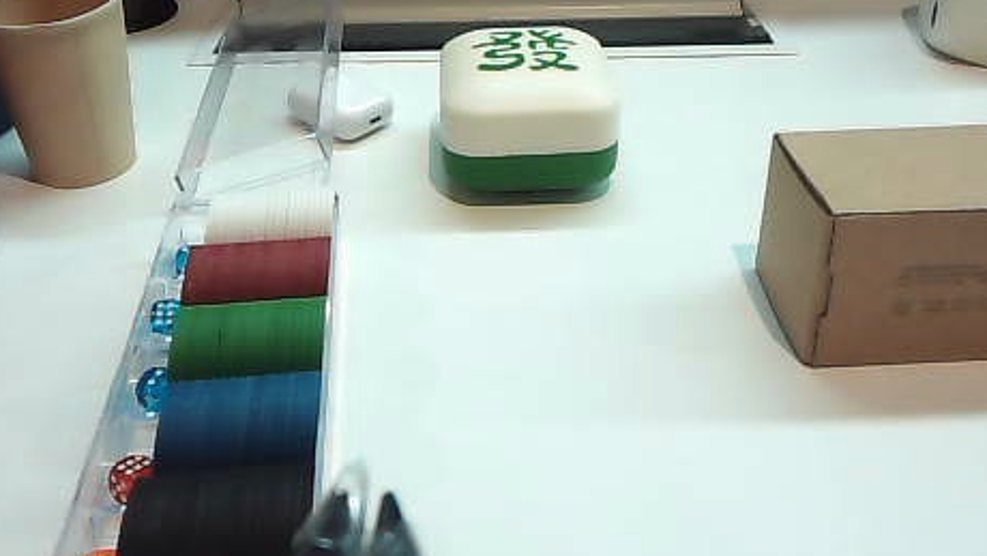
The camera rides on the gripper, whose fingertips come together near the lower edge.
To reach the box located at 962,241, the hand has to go right.
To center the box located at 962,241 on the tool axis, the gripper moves 187 millimetres right and 119 millimetres down.
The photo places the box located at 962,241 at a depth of 346 millimetres.
